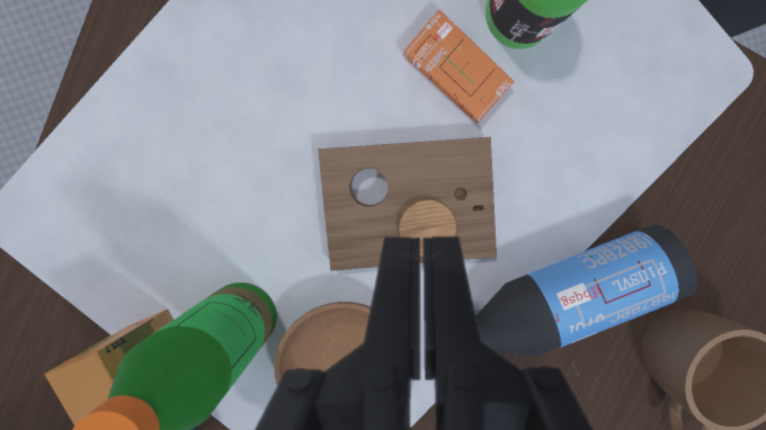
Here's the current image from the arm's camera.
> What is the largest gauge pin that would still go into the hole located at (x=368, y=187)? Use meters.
0.029
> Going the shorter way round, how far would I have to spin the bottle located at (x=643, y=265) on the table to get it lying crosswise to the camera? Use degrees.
22
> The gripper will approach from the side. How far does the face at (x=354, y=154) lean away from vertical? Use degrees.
90
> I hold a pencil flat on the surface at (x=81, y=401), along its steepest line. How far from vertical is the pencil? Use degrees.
90
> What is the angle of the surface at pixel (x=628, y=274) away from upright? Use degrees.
63
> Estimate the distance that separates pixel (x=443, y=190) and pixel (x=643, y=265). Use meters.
0.153
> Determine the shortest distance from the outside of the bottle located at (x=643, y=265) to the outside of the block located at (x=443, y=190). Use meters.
0.021
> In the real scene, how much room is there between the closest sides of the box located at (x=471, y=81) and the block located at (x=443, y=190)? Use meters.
0.012
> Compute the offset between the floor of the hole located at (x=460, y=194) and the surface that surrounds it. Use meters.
0.006
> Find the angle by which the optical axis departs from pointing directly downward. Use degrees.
6
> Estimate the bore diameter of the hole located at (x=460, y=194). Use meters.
0.010
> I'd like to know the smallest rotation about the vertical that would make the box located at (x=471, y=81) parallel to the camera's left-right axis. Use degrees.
41
